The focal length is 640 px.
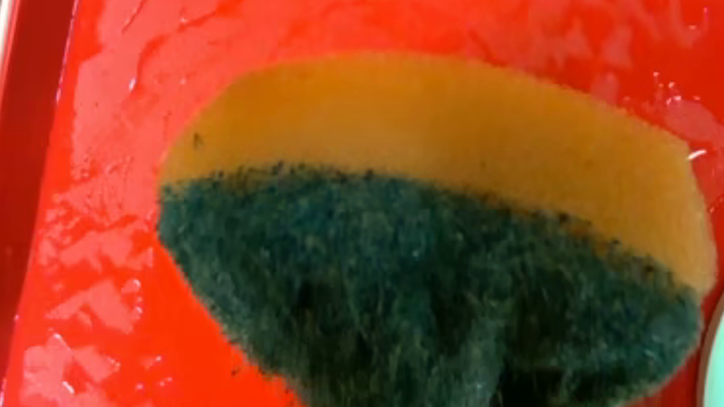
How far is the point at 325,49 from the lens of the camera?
0.188 metres

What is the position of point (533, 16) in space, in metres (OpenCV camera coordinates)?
(0.055, -0.060, 0.200)

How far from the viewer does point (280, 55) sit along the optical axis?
0.607ft

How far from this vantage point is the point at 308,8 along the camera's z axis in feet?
0.604

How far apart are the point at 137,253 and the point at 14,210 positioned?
0.109 feet

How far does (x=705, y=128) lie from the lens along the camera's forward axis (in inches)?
8.80

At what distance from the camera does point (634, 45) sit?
211mm

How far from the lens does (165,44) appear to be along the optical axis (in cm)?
17.8

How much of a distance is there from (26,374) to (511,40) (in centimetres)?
17.5

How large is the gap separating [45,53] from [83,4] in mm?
17

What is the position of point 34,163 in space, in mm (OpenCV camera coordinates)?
(-86, -11, 173)

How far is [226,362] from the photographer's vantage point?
19.9 cm

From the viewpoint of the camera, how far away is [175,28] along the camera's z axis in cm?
17.7

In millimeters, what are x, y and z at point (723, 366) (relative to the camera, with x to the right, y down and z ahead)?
(142, 64, 240)

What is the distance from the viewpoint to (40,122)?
17.1 centimetres
